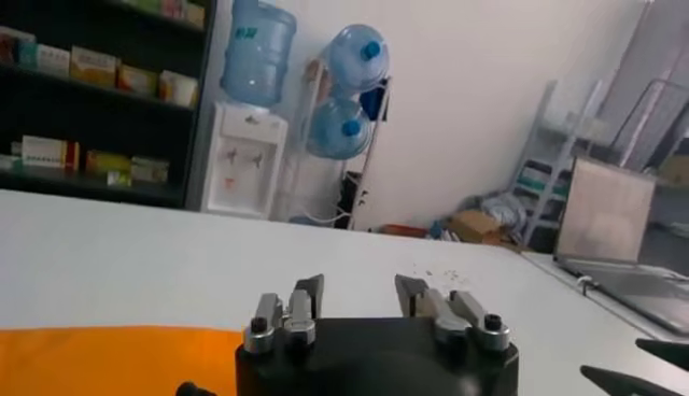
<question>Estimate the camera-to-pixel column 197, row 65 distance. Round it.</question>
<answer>1.6 m.</answer>
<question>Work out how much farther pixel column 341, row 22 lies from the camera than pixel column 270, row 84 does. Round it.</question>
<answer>0.3 m.</answer>
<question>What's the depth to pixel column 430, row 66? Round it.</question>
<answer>2.0 m.</answer>
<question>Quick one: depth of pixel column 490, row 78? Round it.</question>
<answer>2.2 m.</answer>
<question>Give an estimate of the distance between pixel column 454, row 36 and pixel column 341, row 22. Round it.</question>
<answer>0.7 m.</answer>
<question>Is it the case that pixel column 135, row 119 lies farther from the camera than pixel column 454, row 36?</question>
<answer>No.</answer>
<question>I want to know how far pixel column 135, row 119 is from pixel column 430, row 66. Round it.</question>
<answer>1.5 m.</answer>
